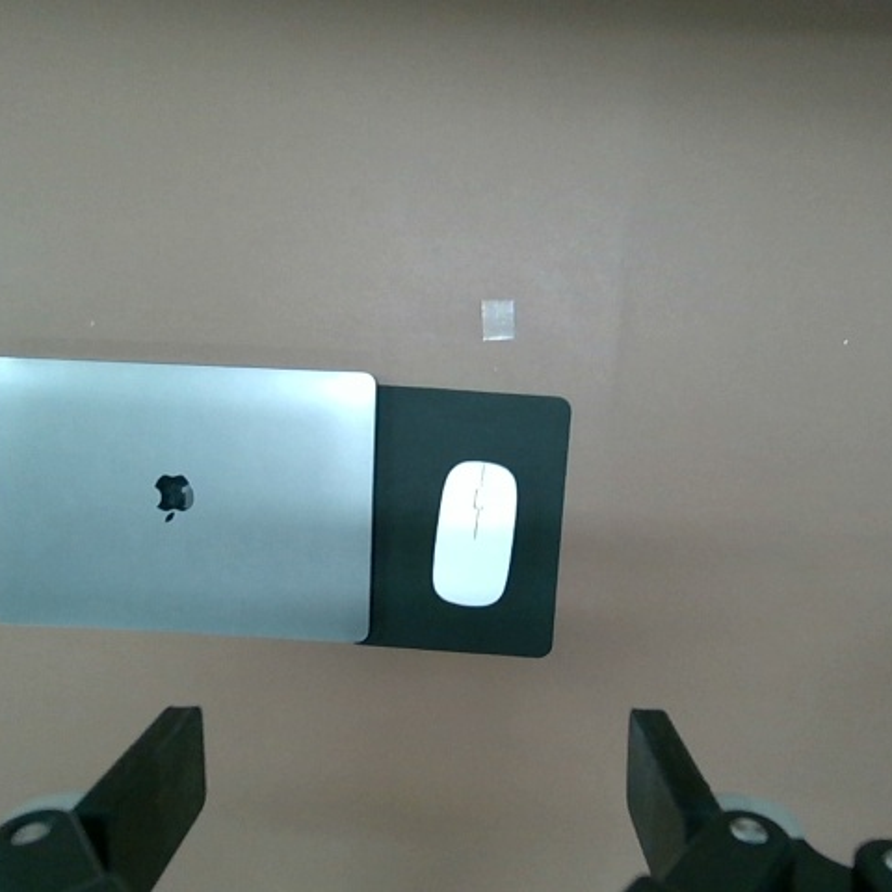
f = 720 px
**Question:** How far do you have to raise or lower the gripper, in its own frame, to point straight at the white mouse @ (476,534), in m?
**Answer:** Go 0.035 m down.

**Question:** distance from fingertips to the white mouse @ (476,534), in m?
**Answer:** 0.396 m in a straight line.

